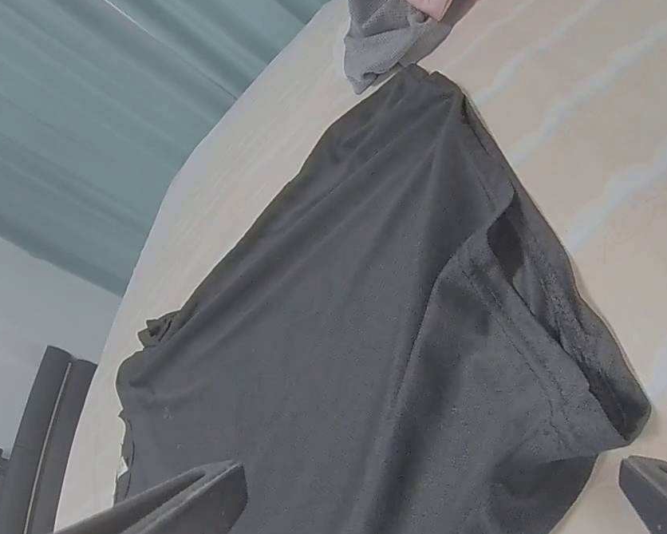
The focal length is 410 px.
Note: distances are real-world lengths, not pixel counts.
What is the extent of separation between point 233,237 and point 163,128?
150.9 centimetres

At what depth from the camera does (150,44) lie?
1.524 metres

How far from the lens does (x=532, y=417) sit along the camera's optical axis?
0.460 ft

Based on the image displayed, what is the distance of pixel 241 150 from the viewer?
824 mm

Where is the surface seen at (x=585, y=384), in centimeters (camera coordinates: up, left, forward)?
(-4.3, -8.9, 12.8)

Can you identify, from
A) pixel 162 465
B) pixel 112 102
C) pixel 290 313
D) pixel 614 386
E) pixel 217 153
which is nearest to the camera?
pixel 614 386

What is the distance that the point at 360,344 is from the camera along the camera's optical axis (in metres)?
0.247

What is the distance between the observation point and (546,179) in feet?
0.642

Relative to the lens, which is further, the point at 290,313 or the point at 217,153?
the point at 217,153

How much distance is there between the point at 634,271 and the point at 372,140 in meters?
0.256

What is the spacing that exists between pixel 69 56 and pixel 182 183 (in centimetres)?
91.7

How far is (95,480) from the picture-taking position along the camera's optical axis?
0.630 metres

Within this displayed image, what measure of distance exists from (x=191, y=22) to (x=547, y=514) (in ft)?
5.975

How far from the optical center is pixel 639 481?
0.068m

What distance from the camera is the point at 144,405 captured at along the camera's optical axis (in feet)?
1.740

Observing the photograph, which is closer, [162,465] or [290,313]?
[290,313]

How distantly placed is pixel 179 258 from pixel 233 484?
74.3cm

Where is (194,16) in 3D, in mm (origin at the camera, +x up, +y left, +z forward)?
(952, 574, 1455)

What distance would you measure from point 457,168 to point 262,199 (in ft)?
1.113

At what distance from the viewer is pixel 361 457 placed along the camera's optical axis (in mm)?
203

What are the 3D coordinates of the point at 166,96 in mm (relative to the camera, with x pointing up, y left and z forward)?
(719, 739, 1692)

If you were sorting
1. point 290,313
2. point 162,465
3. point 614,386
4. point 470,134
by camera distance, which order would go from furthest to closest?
point 162,465, point 290,313, point 470,134, point 614,386

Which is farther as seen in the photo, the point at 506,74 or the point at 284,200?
the point at 284,200
